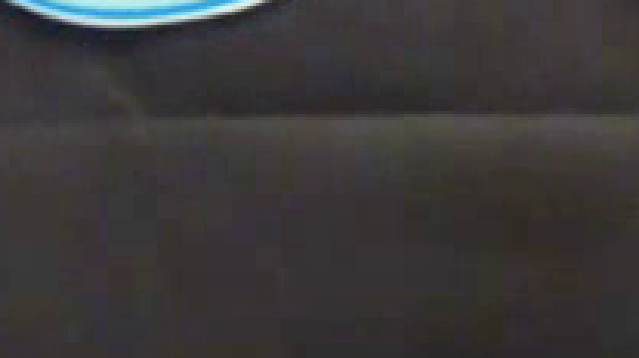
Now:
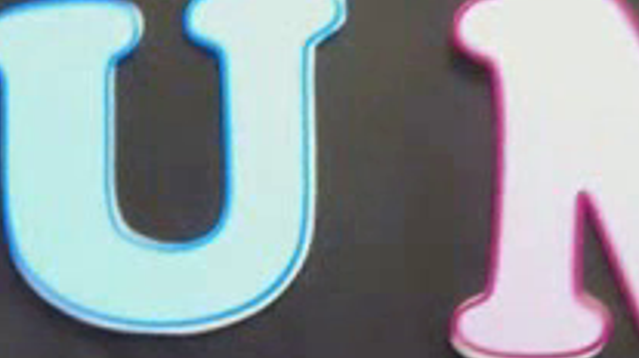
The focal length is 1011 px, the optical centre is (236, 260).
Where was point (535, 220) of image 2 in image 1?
out of view
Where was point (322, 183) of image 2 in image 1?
out of view
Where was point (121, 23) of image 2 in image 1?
out of view
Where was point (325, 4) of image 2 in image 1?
out of view
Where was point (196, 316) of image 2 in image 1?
out of view
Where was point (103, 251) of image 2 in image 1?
out of view
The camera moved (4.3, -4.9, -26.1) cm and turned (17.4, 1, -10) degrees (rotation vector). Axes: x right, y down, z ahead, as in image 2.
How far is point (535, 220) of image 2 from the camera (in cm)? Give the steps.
Match in image 1: out of view, so can't triangulate
Depth ~ 70.1 cm
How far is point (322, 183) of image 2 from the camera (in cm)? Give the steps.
Match in image 1: out of view, so can't triangulate
Depth ~ 76.1 cm
